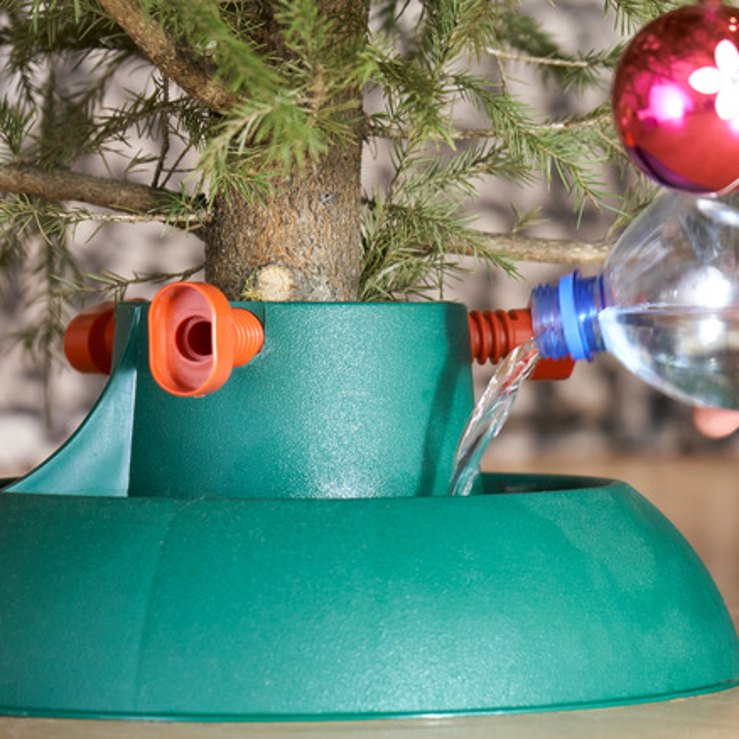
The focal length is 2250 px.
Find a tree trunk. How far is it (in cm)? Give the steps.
Position in the image: (292, 235)
Edges: (211, 282), (360, 193)
Size in the image = sqrt((360 - 211)**2 + (282 - 193)**2) = 174 px
Real size ~ 6.6 cm
Distance = focal length * real size / size in the image = 2250 * 6.6 / 174 = 85.3 cm
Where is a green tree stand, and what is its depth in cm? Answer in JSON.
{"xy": [289, 559], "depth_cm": 73.7}
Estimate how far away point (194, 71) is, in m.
0.820
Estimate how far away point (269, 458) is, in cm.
79.7
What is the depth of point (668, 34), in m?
0.689
